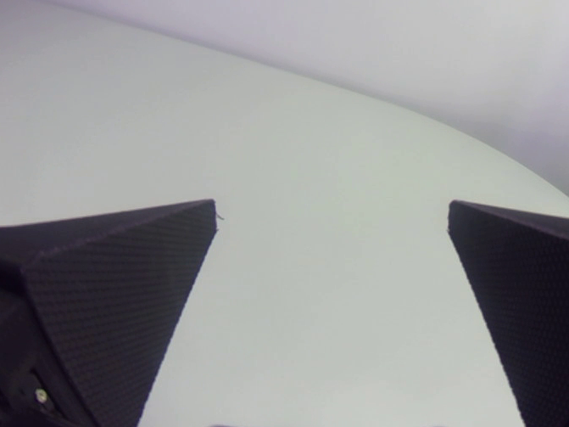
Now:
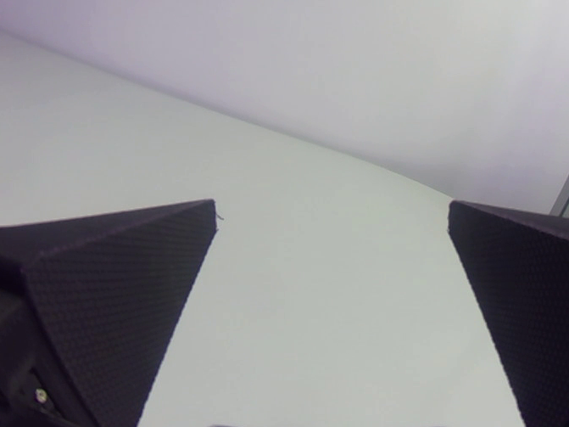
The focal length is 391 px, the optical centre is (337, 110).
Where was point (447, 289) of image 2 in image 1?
hidden
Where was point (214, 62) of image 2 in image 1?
[247, 11]
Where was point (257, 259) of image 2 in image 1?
[293, 235]
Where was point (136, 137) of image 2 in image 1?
[166, 100]
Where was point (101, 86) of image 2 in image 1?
[129, 44]
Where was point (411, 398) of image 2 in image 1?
[444, 390]
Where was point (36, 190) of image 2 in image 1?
[59, 173]
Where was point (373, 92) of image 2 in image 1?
[416, 40]
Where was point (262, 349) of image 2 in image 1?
[296, 340]
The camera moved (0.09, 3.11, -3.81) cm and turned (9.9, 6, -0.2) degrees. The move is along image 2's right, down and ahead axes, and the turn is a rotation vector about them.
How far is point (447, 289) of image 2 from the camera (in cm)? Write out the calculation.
In image 1: hidden, so can't triangulate
Depth ≈ 42.4 cm
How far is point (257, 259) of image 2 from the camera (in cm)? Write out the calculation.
In image 1: (293, 235)
Lens distortion: too large to triangulate
Depth ≈ 37.3 cm
